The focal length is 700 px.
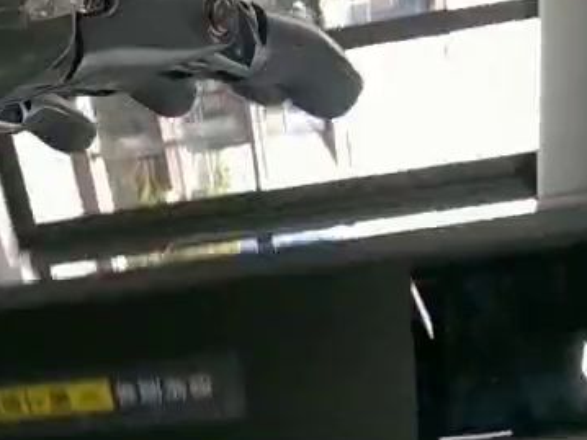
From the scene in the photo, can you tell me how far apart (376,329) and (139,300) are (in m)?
0.145

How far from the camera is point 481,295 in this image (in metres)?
0.430

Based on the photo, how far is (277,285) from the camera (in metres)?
0.420

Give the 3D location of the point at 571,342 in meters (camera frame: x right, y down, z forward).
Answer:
(0.162, 0.074, 0.442)

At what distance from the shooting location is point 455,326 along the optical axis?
436 mm

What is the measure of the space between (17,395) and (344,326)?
0.218 m

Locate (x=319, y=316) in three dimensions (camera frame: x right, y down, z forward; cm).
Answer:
(1.4, 5.9, 42.9)

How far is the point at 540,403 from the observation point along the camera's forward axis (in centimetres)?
45.7

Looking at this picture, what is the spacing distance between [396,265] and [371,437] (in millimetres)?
121

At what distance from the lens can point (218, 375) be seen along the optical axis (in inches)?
17.23

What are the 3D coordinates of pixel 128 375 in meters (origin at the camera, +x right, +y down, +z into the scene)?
(-0.106, 0.100, 0.434)

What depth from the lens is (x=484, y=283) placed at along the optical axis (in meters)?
0.427

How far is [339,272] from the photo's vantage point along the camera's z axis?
420mm

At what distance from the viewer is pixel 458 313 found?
43.3 centimetres

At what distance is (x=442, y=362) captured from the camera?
0.443 m
